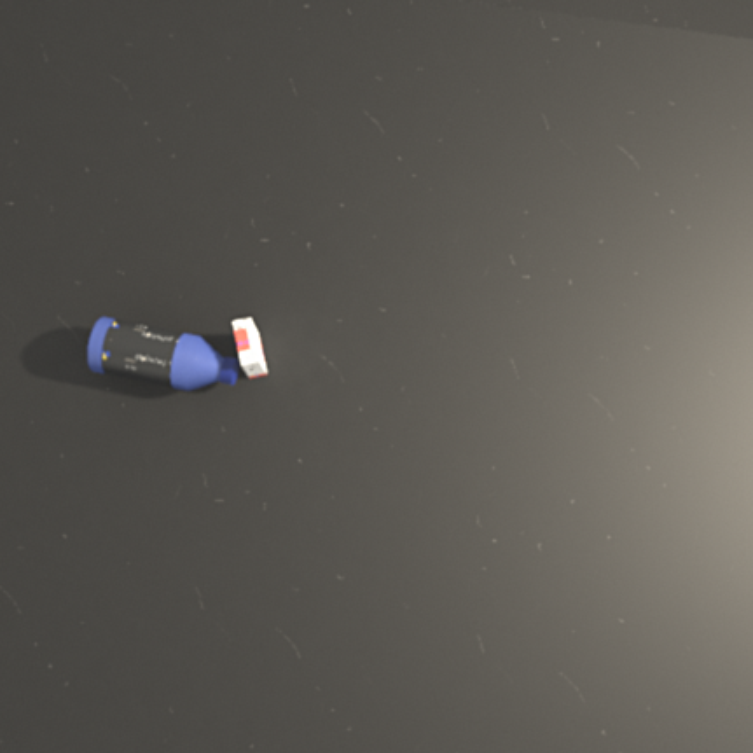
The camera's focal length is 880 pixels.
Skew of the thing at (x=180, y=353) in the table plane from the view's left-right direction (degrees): 12°
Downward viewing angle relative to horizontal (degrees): 77°
